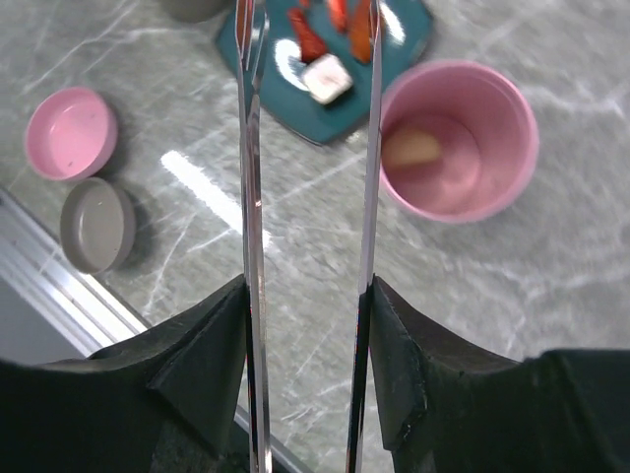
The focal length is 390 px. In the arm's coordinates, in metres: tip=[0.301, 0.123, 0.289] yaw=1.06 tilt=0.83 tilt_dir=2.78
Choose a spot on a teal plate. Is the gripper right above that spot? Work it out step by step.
Teal plate: pixel (285, 98)
Where the gripper would land: (363, 235)
Gap right in the picture ≈ -0.081 m
Gap up in the picture ≈ 0.146 m
Picture right, in the arm's axes = (cos(yaw), sin(yaw)) = (cos(1.06), sin(1.06)) = (0.489, 0.872)
Picture up, in the arm's axes = (-sin(yaw), cos(yaw)) = (-0.872, 0.489)
Move = gap right · picture right + gap up · picture up = -0.081 · (0.489, 0.872) + 0.146 · (-0.872, 0.489) = (-0.167, 0.001) m
Goal = tip + move = (0.301, 0.123) + (-0.167, 0.001) = (0.134, 0.124) m
Distance to move = √((-0.167)² + 0.001²) = 0.167 m
Lined up (within 0.02 m)? 0.167 ≥ 0.02, so no
